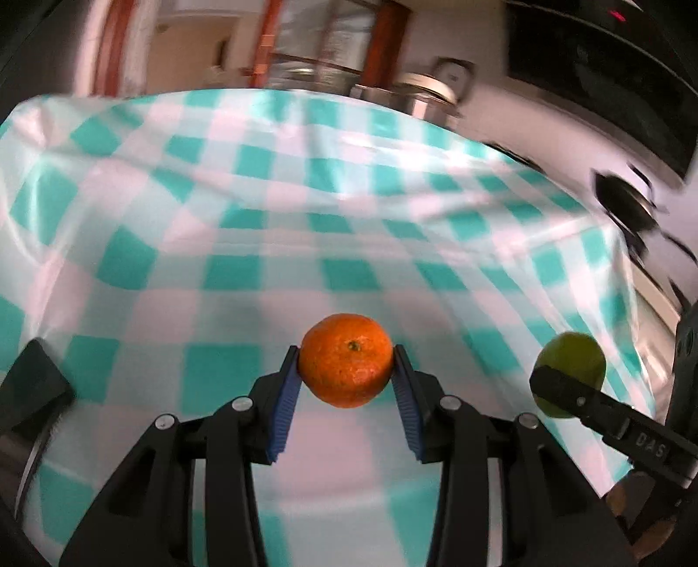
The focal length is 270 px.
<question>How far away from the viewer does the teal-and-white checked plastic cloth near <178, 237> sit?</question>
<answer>24.5 cm</answer>
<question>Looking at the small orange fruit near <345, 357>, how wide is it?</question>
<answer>3.8 cm</answer>
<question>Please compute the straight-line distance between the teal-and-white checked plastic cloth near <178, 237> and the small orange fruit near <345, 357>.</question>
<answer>24.6 cm</answer>
